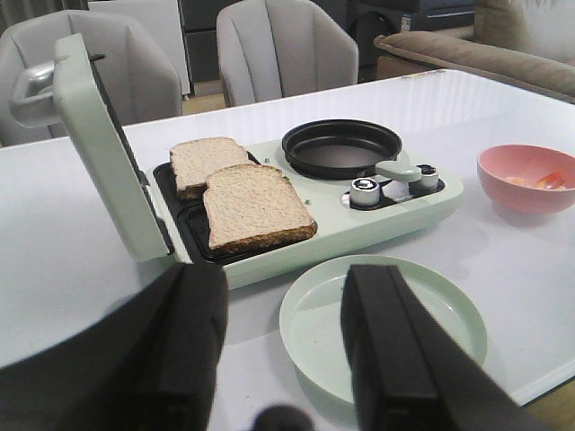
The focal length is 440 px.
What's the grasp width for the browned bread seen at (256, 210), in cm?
~10.2 cm.
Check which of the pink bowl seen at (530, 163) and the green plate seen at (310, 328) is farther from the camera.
The pink bowl.
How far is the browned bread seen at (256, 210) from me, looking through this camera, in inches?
~18.3 in.
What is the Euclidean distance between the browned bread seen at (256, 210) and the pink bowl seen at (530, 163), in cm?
~40.2 cm.
